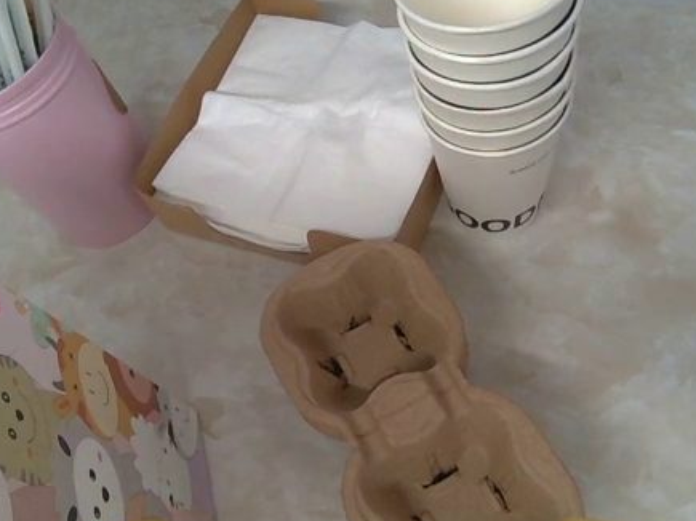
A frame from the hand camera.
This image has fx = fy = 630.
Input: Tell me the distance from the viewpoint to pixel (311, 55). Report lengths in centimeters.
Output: 51.8 cm
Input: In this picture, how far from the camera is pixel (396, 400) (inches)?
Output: 12.8 in
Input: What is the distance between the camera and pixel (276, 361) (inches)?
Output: 13.8 in
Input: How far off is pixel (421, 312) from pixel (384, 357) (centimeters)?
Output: 4.4 cm
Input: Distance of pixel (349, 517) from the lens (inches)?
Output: 11.8 in
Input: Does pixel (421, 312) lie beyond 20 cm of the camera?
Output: yes
